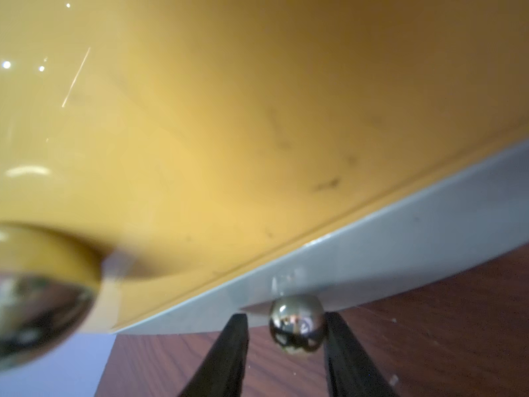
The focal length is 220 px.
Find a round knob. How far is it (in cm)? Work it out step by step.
Position in the image: (295, 326)
Edges: (269, 326), (325, 322)
Span in the image = √((325 − 269)² + (326 − 322)²) = 56 px
True span ≈ 2.0 cm
Depth = focal length × true span / span in the image = 220 × 2.0 / 56 = 7.9 cm
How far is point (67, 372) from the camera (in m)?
0.38
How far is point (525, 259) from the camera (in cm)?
9.1
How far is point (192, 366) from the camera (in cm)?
21.1
